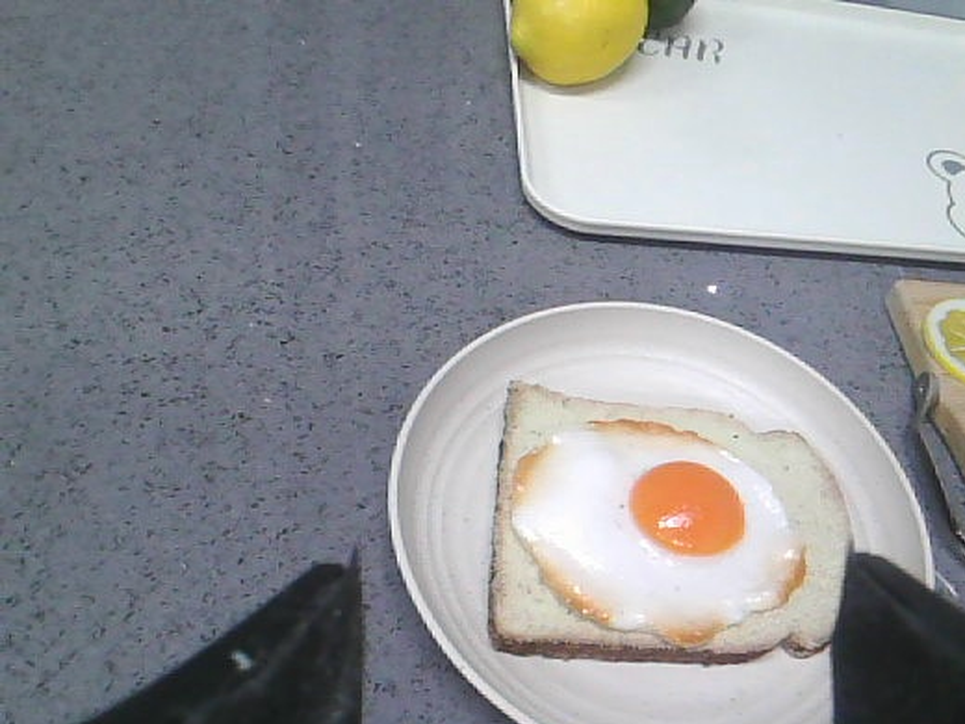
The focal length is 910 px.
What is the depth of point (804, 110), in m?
0.561
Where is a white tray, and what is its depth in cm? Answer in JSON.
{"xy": [817, 130], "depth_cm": 55.1}
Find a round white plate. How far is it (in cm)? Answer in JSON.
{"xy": [559, 697], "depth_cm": 29.4}
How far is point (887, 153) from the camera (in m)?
0.549
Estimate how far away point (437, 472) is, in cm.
33.2
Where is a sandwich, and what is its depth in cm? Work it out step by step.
Position in the image: (659, 526)
Opposite edges: (493, 515), (848, 546)
Apparent size = sqrt((848 - 493)**2 + (546 - 515)**2) = 356 px
Physical size ~ 13.1 cm
Distance = focal length * physical size / apparent size = 910 * 13.1 / 356 = 33.5 cm
